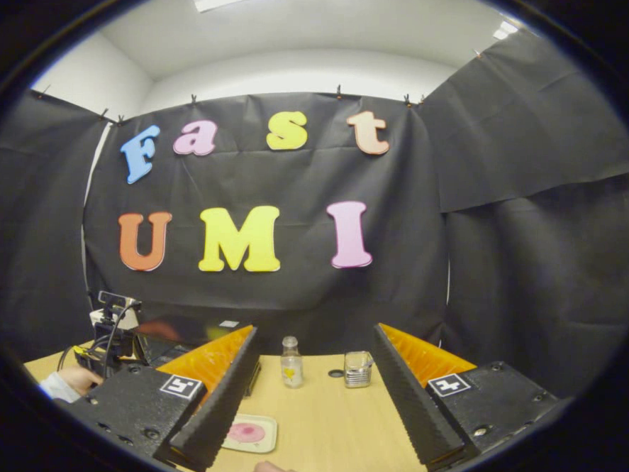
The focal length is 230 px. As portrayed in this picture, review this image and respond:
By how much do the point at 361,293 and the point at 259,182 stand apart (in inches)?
26.65

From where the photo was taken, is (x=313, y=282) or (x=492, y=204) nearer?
(x=492, y=204)

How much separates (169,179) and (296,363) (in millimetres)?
1015

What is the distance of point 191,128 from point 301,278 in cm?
100.1

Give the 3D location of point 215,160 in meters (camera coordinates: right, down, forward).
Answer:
(-0.453, -0.395, 0.941)

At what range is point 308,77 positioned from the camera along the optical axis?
1.29 metres

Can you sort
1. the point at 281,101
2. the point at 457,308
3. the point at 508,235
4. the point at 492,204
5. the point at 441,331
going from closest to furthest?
the point at 508,235
the point at 492,204
the point at 457,308
the point at 441,331
the point at 281,101

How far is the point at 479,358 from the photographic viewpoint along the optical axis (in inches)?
21.48

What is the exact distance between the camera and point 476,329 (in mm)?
617

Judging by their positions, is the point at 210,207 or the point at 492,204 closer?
the point at 492,204

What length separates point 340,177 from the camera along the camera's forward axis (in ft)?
3.14

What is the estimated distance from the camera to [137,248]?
85.5 centimetres

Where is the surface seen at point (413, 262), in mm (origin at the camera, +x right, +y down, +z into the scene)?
(425, 126, 913)

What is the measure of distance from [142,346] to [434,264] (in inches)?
45.19

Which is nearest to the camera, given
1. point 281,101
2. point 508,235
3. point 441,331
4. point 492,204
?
point 508,235

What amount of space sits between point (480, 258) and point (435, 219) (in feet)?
1.03

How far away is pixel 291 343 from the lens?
1.774 feet

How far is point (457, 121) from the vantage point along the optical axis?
0.76 metres

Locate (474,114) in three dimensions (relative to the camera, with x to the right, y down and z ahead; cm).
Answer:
(66.3, -57.2, 64.5)

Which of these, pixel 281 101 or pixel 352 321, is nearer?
pixel 352 321

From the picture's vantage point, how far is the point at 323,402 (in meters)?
0.45

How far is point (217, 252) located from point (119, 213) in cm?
62.6

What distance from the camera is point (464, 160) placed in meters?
0.76
